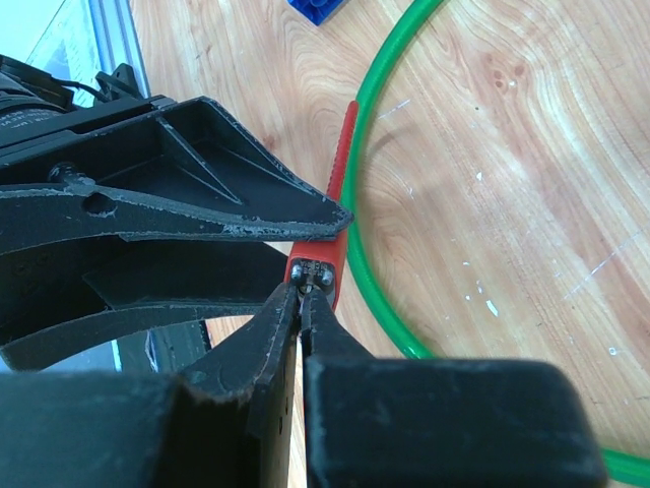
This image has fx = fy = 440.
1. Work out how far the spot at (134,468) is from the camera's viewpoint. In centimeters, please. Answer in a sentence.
The spot at (134,468) is at a depth of 3.0 cm.
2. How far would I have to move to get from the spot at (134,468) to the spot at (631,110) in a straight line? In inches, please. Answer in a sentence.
The distance from the spot at (134,468) to the spot at (631,110) is 9.5 in.
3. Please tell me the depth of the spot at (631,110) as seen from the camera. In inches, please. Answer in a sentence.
The distance between the lens and the spot at (631,110) is 7.9 in.
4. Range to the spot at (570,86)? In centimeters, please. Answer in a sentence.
The camera sees the spot at (570,86) at a depth of 21.5 cm.
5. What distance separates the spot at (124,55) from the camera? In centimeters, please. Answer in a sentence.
The distance from the camera to the spot at (124,55) is 47.9 cm.
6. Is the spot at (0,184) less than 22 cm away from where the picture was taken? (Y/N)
Y
